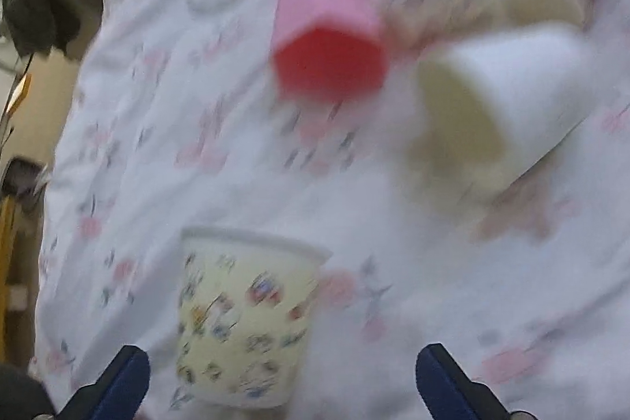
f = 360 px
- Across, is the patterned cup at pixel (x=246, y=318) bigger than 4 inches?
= Nope.
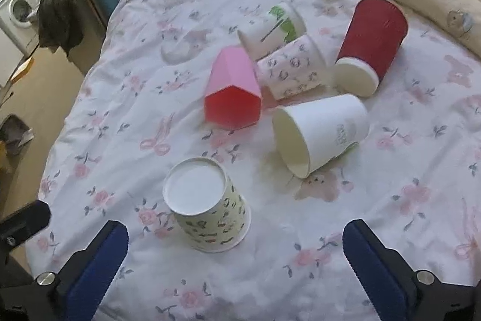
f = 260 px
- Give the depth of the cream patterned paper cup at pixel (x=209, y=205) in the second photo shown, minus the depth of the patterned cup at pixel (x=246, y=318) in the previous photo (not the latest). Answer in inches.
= 2.2
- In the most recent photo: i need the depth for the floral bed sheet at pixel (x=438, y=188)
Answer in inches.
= 8.1
